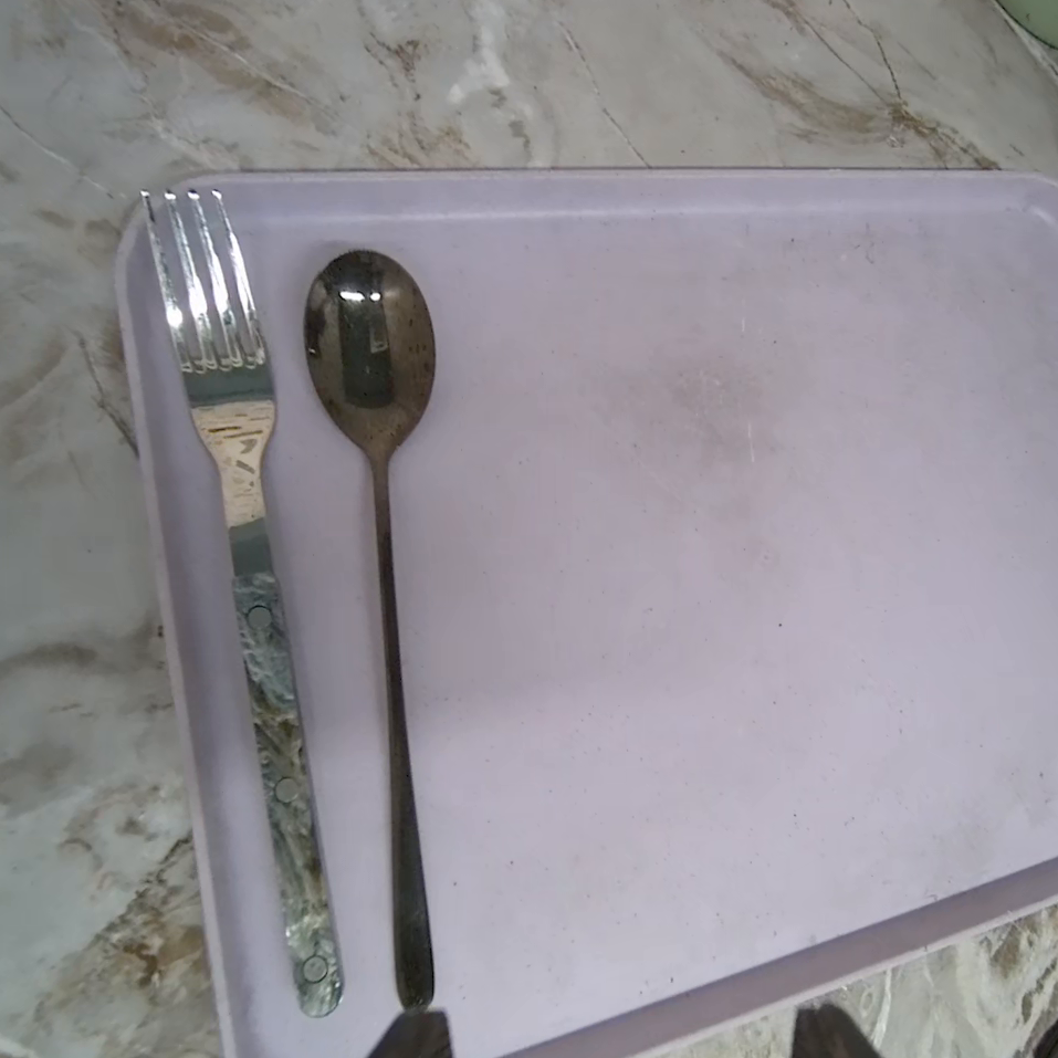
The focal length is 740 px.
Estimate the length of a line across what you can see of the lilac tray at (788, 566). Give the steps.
Actual size ≈ 27.2 cm
Edge pixels: (633, 171), (756, 1014)
Size in the image = √((756 - 633)² + (1014 - 171)²) = 852 px
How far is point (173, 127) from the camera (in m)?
0.232
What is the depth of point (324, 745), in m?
0.212
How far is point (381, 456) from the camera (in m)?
0.228
